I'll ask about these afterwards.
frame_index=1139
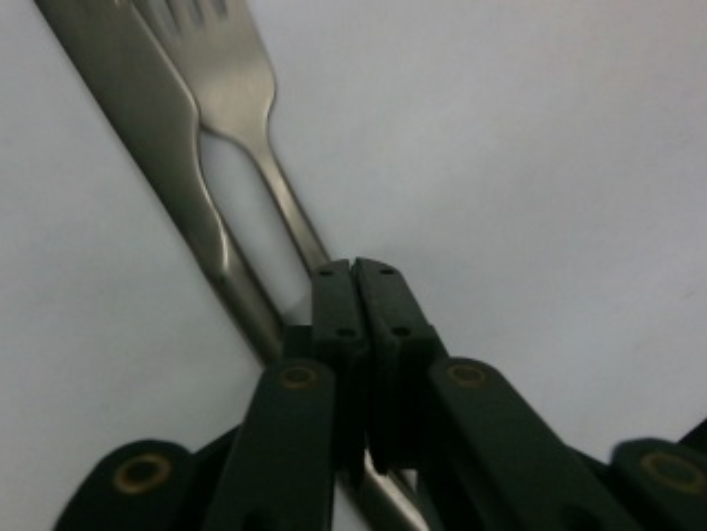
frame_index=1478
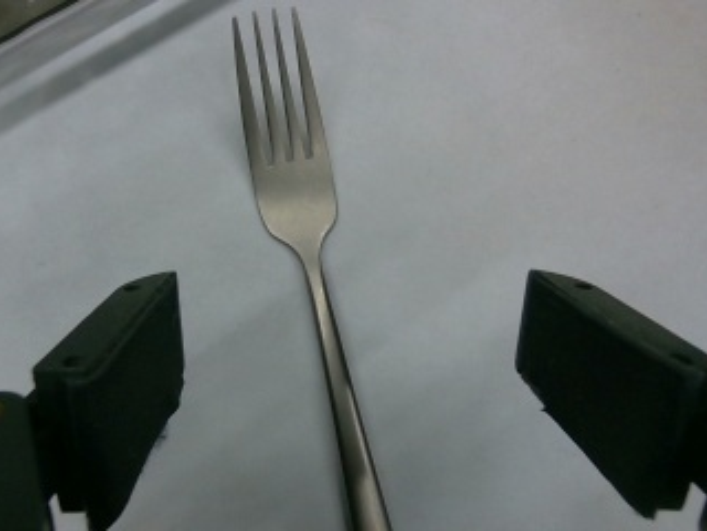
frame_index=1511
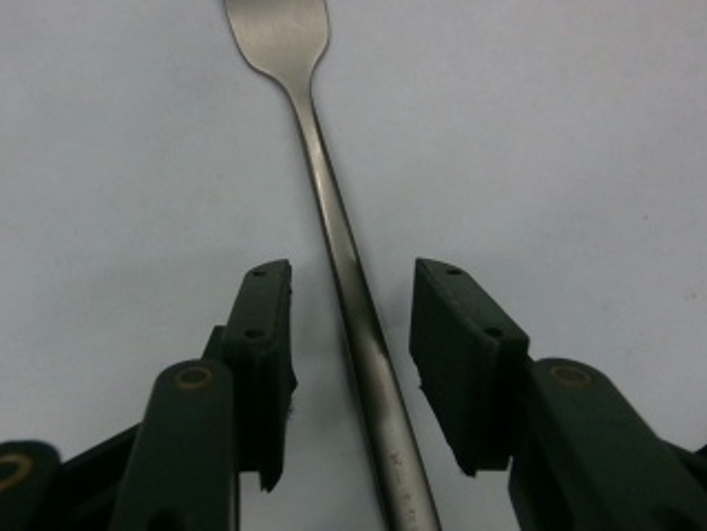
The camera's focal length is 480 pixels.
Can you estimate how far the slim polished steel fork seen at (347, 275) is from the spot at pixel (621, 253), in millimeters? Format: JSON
{"result_mm": 70}

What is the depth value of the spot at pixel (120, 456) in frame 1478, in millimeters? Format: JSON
{"result_mm": 69}

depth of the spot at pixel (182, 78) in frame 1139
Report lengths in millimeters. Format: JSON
{"result_mm": 109}

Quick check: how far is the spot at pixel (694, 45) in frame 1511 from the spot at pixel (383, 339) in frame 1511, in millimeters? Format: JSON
{"result_mm": 106}

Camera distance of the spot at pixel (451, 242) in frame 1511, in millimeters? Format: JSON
{"result_mm": 122}

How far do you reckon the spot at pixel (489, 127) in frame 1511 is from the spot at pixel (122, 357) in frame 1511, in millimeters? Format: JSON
{"result_mm": 107}

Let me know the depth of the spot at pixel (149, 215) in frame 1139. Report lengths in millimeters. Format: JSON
{"result_mm": 110}

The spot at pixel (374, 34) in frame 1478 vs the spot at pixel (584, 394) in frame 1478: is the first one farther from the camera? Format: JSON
{"result": true}

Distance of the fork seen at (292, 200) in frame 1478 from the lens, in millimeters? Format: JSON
{"result_mm": 141}

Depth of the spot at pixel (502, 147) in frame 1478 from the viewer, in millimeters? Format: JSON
{"result_mm": 153}

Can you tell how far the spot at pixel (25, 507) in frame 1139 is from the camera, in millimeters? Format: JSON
{"result_mm": 110}

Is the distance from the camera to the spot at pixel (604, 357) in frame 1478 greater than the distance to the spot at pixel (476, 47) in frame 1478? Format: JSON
{"result": false}

